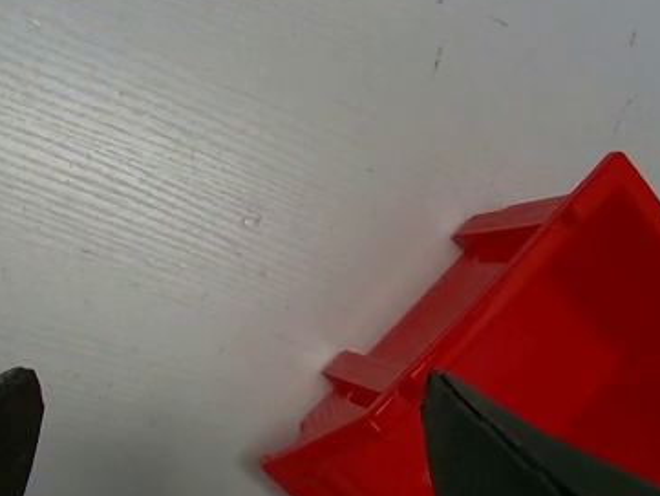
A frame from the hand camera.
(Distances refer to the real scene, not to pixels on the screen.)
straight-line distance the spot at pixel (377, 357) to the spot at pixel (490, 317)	6.7 centimeters
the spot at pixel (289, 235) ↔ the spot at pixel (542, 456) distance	23.0 centimeters
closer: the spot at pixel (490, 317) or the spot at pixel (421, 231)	the spot at pixel (490, 317)
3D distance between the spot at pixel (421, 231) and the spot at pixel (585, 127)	10.3 centimeters
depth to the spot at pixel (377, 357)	31.3 centimeters
